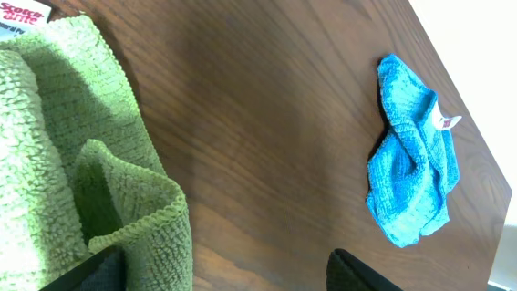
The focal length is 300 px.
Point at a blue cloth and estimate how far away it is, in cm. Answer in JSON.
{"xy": [413, 170], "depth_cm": 28.8}
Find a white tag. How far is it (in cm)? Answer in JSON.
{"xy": [443, 123], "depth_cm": 31.0}
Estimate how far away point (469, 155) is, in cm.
46.7
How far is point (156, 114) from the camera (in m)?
0.183
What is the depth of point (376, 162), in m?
0.305
